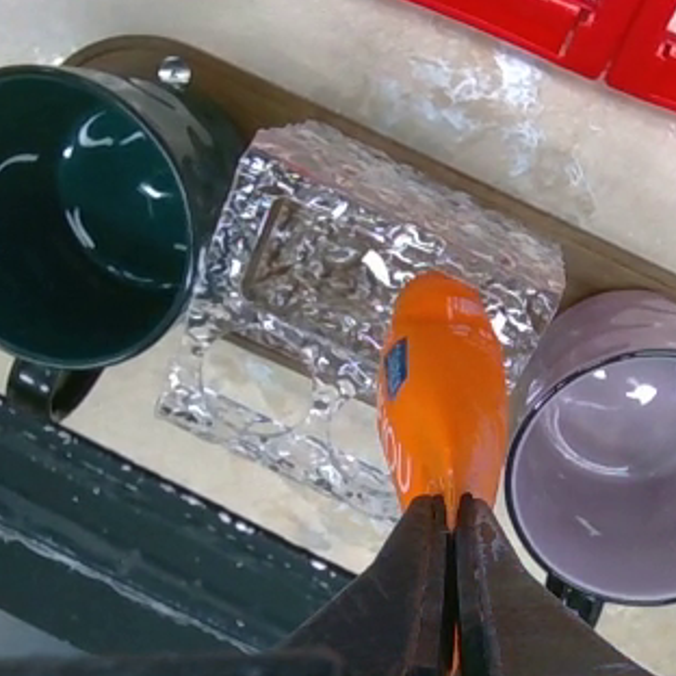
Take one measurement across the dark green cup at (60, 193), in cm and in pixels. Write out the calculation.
Actual size ≈ 8.9 cm
Endpoints: (4, 348), (104, 75)
Apparent size = √((104 - 4)² + (348 - 75)²) = 291 px
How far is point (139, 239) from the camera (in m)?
0.332
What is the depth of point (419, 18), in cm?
32.3
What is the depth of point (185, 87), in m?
0.312
